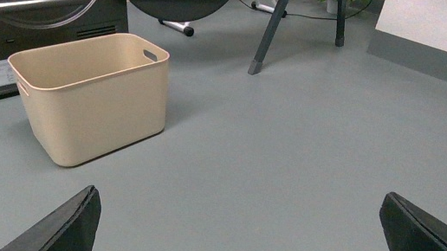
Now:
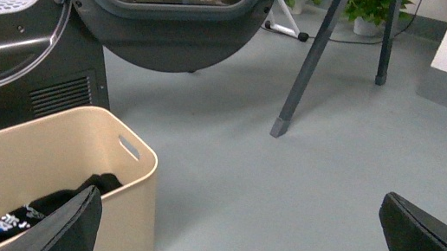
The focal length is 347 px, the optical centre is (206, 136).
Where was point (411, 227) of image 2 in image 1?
on the gripper
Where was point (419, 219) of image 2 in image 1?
on the gripper
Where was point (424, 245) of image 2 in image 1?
on the gripper
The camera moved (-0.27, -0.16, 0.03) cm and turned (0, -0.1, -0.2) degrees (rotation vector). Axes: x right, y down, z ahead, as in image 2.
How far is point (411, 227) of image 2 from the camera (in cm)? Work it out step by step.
In image 1: it moves with the camera, so can't triangulate
Depth ≈ 8.7 cm
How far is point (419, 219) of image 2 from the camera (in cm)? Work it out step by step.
In image 1: it moves with the camera, so can't triangulate
Depth ≈ 8.7 cm
